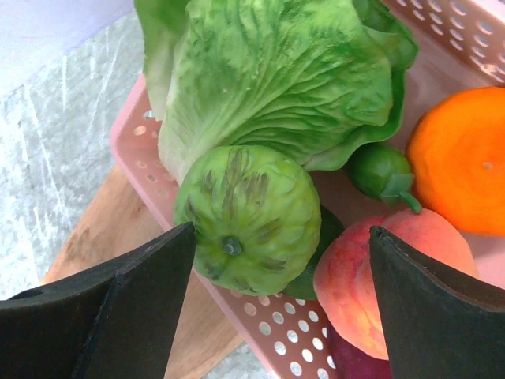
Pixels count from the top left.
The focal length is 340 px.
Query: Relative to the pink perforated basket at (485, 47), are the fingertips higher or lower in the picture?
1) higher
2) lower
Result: 2) lower
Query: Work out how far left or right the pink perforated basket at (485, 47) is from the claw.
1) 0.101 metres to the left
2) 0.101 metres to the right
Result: 2) 0.101 metres to the right
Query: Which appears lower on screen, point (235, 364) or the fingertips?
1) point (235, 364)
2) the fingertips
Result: 1) point (235, 364)
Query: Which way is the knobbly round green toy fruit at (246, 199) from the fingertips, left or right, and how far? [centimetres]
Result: 1.3 centimetres to the left
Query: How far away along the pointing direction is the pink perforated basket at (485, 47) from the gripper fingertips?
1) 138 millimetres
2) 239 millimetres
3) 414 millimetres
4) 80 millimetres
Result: 4) 80 millimetres
